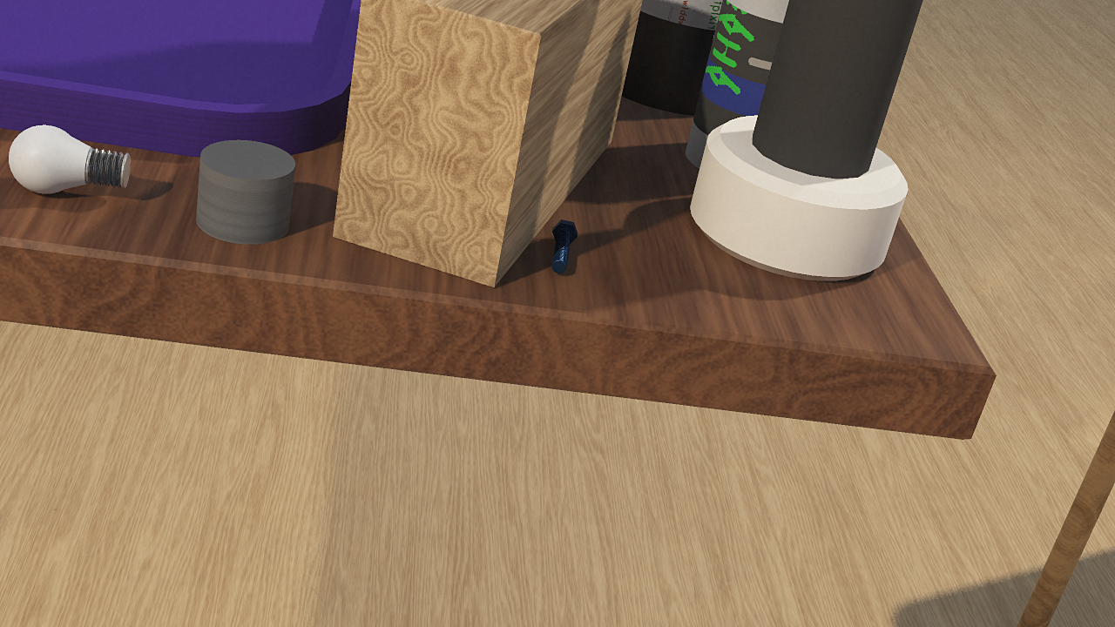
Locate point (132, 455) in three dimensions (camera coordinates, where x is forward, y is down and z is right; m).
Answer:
(1.523, 0.153, -0.457)

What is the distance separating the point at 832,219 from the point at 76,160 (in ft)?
0.83

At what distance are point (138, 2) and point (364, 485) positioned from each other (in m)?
0.99

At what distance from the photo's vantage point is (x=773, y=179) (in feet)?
1.61

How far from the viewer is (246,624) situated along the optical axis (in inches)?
52.55

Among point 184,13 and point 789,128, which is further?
point 184,13

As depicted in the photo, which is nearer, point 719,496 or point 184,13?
point 184,13

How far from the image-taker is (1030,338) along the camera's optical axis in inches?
85.68

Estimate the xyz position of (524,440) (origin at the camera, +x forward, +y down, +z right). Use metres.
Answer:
(1.685, 0.151, -0.039)

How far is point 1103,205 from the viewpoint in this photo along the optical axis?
9.002 ft

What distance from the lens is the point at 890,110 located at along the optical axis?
3.00 m

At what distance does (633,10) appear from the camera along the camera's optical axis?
54.4cm

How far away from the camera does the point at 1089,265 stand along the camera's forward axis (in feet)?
8.11

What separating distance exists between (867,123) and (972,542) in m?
1.28

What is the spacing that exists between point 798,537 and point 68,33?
1.21 metres

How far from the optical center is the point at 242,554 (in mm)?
1419

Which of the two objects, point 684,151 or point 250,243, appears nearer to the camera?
point 250,243
